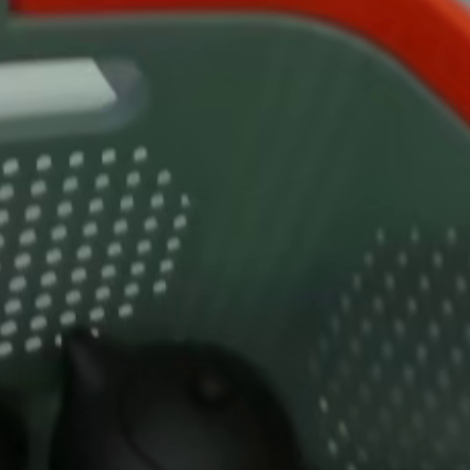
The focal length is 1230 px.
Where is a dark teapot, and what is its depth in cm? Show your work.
Location: (176, 462)
Edge pixels: (52, 447), (297, 447)
Span in the image = 297 − 52 = 245 px
Real span ≈ 7.9 cm
Distance = focal length × real span ÷ span in the image = 1230 × 7.9 ÷ 245 = 39.7 cm
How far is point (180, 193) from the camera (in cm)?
39.9
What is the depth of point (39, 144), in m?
0.36
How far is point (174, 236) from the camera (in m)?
0.41
